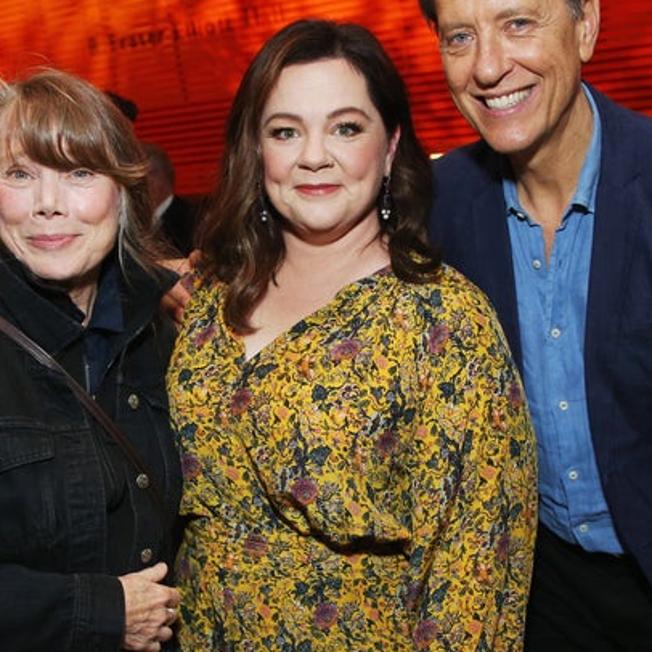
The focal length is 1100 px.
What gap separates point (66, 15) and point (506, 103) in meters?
6.25

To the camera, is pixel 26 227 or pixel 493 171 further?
pixel 493 171

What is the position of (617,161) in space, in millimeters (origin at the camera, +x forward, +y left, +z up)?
(1794, -471, 265)

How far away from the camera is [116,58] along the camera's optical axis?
24.0 ft

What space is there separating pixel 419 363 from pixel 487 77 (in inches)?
19.2

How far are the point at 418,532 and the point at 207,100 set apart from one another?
5648 mm

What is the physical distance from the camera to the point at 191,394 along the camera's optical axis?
1.78 meters

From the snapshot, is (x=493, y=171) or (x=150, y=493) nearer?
(x=150, y=493)

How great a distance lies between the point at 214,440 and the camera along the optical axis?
5.74ft

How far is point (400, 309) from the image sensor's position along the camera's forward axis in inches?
67.7

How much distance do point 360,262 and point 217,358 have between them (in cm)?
29

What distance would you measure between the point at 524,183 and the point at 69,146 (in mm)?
782

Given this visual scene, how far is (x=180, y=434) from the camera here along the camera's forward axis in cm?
178

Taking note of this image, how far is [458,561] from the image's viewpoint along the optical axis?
165 cm

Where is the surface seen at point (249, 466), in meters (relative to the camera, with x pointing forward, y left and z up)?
(1.75, 0.12, -0.23)

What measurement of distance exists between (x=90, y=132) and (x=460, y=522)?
81cm

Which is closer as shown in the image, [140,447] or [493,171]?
[140,447]

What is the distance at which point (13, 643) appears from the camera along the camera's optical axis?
148 cm

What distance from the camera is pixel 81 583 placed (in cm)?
152

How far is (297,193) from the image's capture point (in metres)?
1.79

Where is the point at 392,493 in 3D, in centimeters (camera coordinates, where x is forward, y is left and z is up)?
(170, -10, -26)
